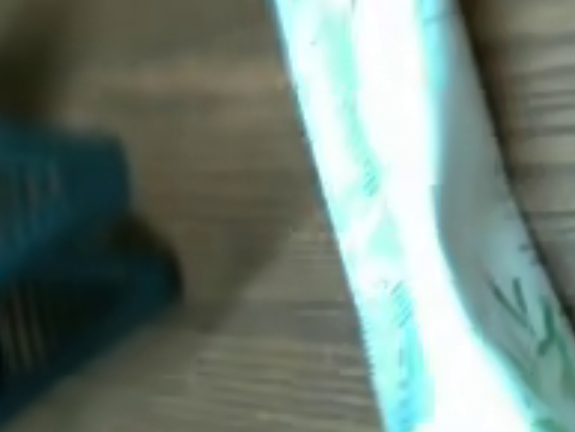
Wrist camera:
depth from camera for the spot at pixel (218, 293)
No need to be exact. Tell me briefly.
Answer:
Estimated at 0.28 m.
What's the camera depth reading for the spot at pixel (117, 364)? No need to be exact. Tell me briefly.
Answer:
That's 0.31 m.
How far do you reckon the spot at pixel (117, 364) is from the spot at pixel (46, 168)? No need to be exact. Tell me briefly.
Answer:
Straight line: 0.12 m.
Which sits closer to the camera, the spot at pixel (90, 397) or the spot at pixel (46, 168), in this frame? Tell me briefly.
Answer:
The spot at pixel (46, 168), it seems.
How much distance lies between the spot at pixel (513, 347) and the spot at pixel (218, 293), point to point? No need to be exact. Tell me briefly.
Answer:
roughly 0.11 m
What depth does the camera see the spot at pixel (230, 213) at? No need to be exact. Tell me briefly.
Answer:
About 0.28 m.
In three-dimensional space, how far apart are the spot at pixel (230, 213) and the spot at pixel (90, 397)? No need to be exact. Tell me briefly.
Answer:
roughly 0.08 m
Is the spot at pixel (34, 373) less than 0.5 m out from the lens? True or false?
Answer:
True
